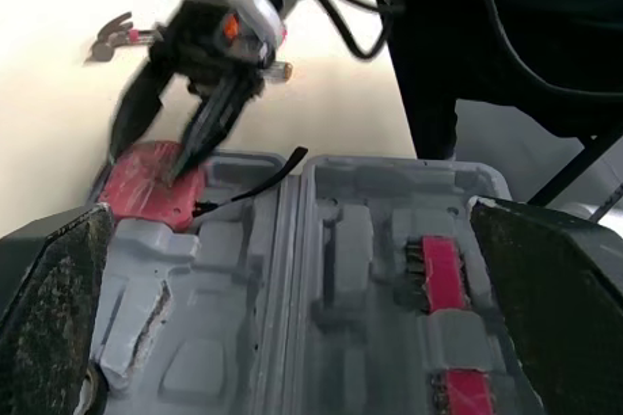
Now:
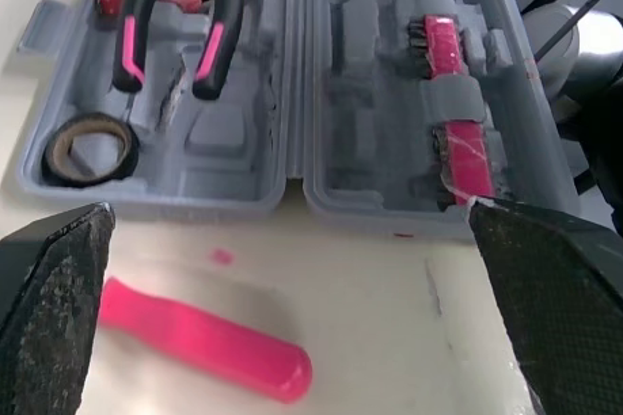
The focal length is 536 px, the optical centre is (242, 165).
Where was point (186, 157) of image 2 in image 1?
[159, 406]
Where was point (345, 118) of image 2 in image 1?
[334, 360]
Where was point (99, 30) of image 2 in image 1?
hidden
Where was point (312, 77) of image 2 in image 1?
[300, 310]
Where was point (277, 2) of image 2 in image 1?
[267, 221]
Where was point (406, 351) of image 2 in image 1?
out of view
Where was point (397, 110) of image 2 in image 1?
[392, 350]
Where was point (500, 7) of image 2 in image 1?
hidden
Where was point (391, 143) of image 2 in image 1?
[386, 392]
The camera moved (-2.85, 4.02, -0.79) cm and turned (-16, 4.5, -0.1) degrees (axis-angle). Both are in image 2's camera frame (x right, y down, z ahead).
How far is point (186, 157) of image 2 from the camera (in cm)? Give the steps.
In image 1: (159, 406)
Lens distortion: small
Without the rotation = (159, 406) rotated by (16, -4.5, 0.1) degrees = (123, 244)
Disparity in y = 244 − 157 = 87 px
Pixels from centre = 244 − 165 = 79 px
Depth = (focal length × move down − pixels from centre × move ahead) ÷ disparity = (536 × 4.02 − 79 × (-0.79)) ÷ 87 = (2154.72 − (-62.41)) ÷ 87 = 2217.13 ÷ 87 = 25.5 cm
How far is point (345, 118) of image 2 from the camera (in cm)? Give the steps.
In image 1: (334, 360)
Lens distortion: small
Without the rotation = (334, 360) rotated by (16, -4.5, 0.1) degrees = (287, 201)
Disparity in y = 201 − 118 = 83 px
Pixels from centre = 201 − 165 = 36 px
Depth = (focal length × move down − pixels from centre × move ahead) ÷ disparity = (536 × 4.02 − 36 × (-0.79)) ÷ 83 = (2154.72 − (-28.44)) ÷ 83 = 2183.16 ÷ 83 = 26.3 cm
